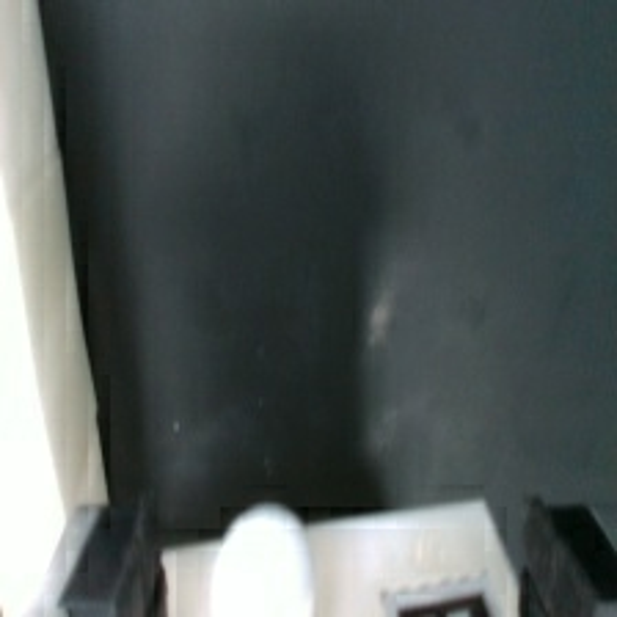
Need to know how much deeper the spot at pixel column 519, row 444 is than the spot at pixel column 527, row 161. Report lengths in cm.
3.3
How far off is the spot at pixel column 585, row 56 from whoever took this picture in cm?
13.3
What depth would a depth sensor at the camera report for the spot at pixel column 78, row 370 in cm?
13.4
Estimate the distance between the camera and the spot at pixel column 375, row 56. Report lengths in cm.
12.5
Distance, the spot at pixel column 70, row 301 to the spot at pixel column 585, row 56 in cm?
16.0
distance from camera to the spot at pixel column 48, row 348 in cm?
11.7
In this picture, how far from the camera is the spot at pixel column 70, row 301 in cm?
12.9
